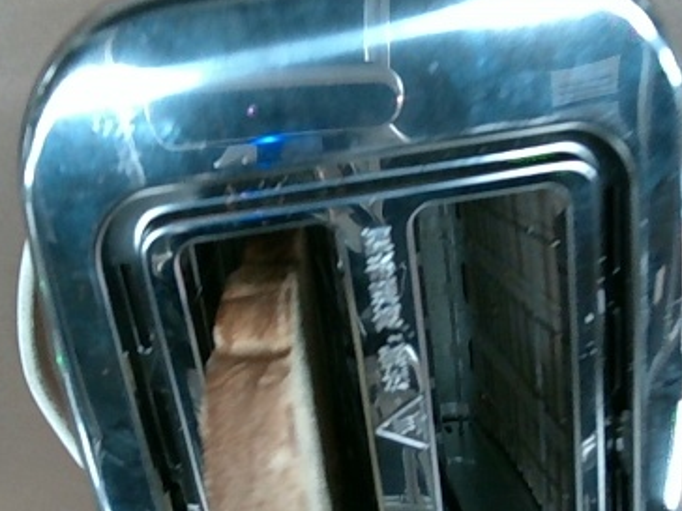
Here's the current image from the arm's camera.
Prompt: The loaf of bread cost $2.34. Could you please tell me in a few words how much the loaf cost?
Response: $2.34

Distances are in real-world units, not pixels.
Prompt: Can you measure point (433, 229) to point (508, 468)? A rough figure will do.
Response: That's roughly 0.11 m.

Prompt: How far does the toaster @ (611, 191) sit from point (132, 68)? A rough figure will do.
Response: The distance is about 0.11 m.

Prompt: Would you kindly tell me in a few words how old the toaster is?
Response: I can't tell from the photo

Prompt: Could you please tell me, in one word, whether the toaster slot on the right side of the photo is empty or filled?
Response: Empty

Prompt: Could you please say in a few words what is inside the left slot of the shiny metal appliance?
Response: A slice of bread

